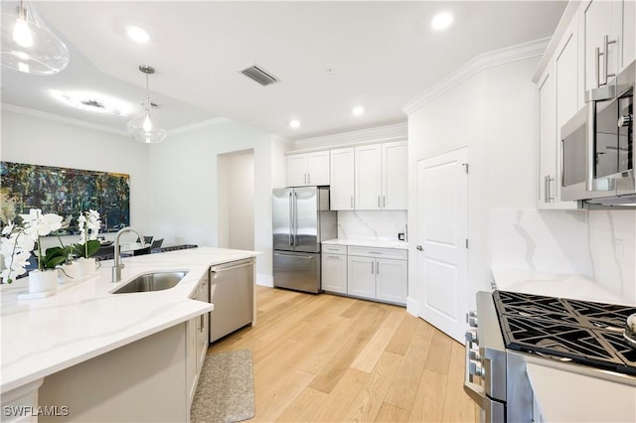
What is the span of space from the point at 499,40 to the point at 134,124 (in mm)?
3675

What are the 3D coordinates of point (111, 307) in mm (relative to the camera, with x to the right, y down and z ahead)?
(-1062, 494, 1341)

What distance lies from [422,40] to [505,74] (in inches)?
33.7

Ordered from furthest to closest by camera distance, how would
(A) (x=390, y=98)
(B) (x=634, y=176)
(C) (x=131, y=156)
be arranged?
(C) (x=131, y=156) > (A) (x=390, y=98) > (B) (x=634, y=176)

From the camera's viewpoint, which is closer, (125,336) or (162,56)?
(125,336)

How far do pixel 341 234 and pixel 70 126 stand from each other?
5.74 meters

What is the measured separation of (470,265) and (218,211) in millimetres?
4474

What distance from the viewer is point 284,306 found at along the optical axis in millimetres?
3789

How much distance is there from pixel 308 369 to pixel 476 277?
178 cm

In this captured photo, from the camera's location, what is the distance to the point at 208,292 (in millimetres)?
2500

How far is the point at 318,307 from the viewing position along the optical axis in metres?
3.75

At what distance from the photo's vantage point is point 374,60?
2.46 m

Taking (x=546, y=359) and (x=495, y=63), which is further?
(x=495, y=63)

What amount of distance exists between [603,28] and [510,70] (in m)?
1.39

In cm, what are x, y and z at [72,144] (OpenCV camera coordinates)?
(-487, -133, 516)

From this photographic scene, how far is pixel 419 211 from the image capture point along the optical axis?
325cm

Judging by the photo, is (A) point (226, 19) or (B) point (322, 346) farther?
(B) point (322, 346)

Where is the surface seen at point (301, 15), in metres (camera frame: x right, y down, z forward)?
(-0.12, -1.42, 1.89)

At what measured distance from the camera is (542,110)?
203cm

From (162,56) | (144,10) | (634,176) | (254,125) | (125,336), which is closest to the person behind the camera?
(634,176)

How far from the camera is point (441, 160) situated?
2.91 m

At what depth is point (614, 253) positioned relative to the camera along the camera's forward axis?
1.64m

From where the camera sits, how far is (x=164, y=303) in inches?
55.6
